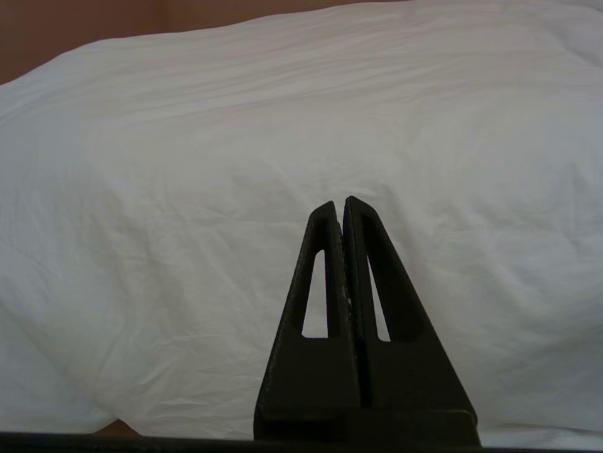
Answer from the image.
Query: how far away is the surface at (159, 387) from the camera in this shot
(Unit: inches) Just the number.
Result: 20.6
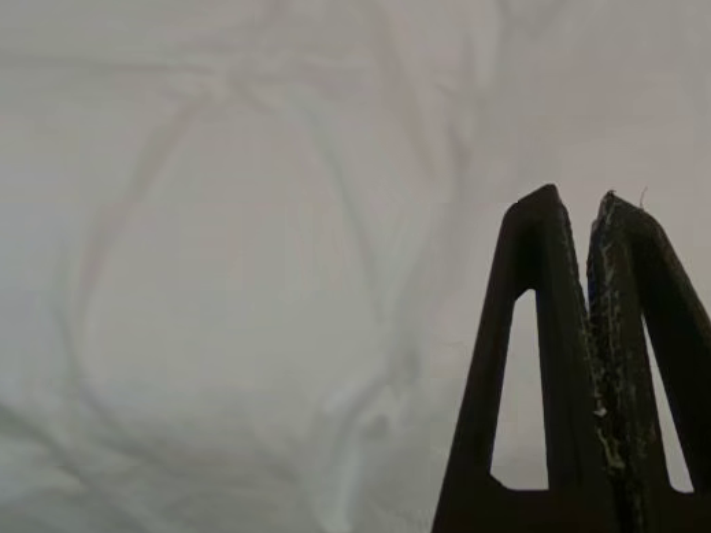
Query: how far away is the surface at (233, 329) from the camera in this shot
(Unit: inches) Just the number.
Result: 19.7
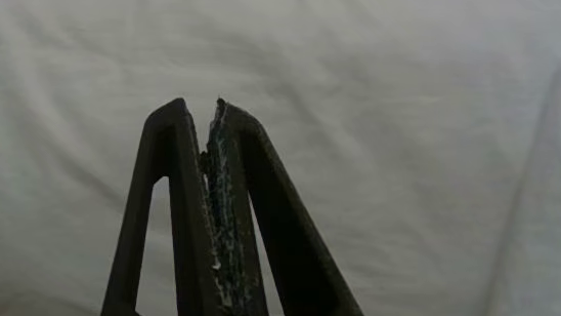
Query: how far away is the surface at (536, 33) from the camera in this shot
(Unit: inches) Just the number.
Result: 21.1
